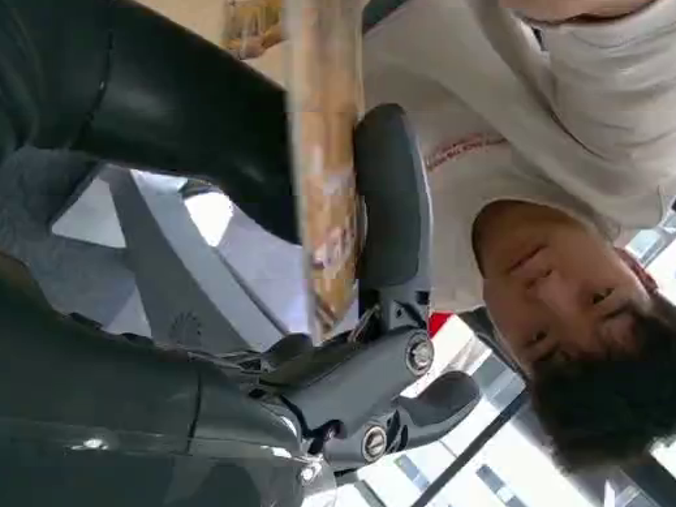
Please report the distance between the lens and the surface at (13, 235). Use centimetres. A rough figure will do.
147

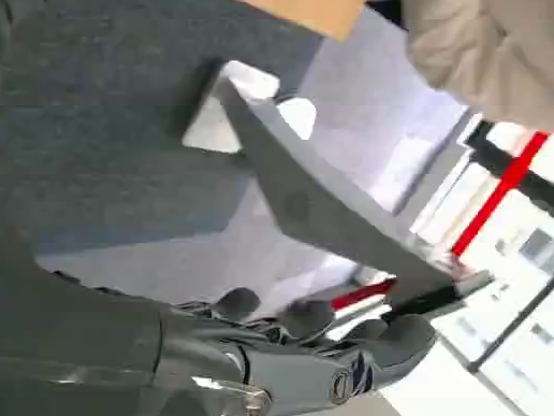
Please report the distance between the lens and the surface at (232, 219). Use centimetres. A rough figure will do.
211

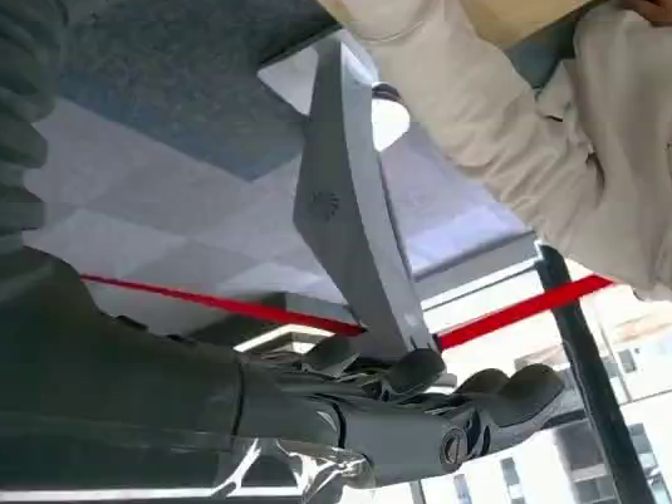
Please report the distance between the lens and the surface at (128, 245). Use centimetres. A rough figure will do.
248

